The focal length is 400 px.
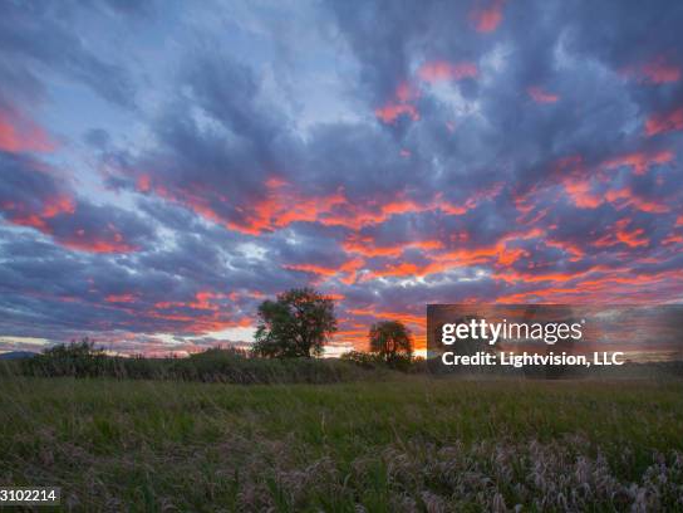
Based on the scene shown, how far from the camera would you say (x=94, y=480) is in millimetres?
4386

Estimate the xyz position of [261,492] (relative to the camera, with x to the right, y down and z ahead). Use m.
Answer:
(-0.74, 2.22, 3.75)

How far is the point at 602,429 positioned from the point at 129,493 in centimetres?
616

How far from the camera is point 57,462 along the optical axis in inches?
224

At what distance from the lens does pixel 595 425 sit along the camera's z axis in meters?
5.97

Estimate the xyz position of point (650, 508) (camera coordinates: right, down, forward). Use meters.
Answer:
(2.47, 2.02, 3.07)

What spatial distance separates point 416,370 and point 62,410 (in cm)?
3506

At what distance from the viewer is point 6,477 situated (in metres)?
4.99

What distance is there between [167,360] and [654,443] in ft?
78.1

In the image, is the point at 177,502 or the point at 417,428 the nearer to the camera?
the point at 177,502

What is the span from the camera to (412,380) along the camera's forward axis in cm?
2255

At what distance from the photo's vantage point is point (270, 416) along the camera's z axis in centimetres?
799

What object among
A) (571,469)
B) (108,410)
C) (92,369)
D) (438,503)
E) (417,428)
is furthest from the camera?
(92,369)

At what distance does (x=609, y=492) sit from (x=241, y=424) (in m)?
5.30

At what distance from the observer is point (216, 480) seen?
412 cm

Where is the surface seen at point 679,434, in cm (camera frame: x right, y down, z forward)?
(431, 228, 487)

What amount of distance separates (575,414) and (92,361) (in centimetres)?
2209

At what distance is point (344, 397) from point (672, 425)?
720 centimetres

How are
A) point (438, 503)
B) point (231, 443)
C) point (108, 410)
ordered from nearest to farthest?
1. point (438, 503)
2. point (231, 443)
3. point (108, 410)

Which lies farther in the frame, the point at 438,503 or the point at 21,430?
the point at 21,430

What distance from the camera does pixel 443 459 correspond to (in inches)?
171

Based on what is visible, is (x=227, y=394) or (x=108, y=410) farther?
(x=227, y=394)

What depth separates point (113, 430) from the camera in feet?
22.4
